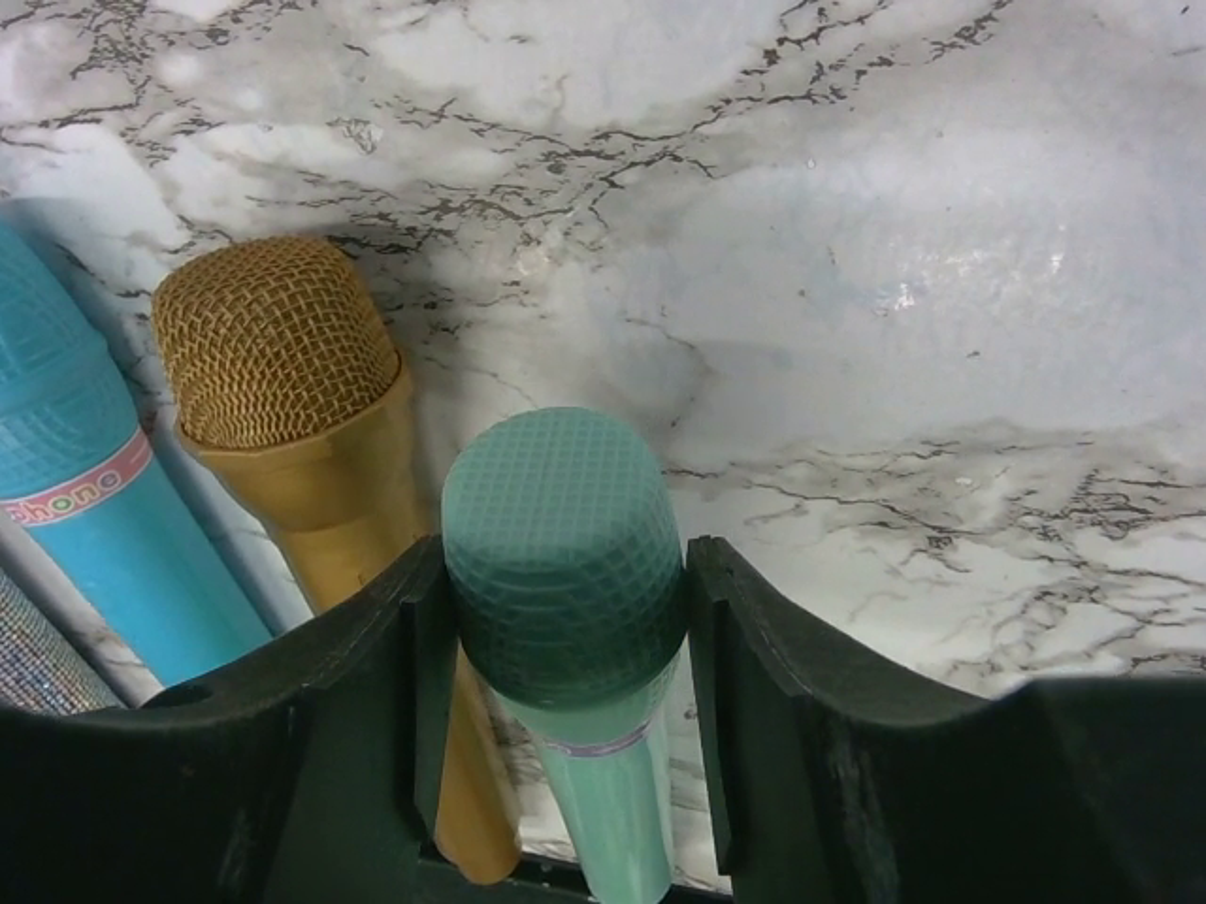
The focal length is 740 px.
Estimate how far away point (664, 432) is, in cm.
17.6
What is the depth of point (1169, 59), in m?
0.118
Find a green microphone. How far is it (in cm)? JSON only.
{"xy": [562, 554], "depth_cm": 12.2}
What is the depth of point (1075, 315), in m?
0.142
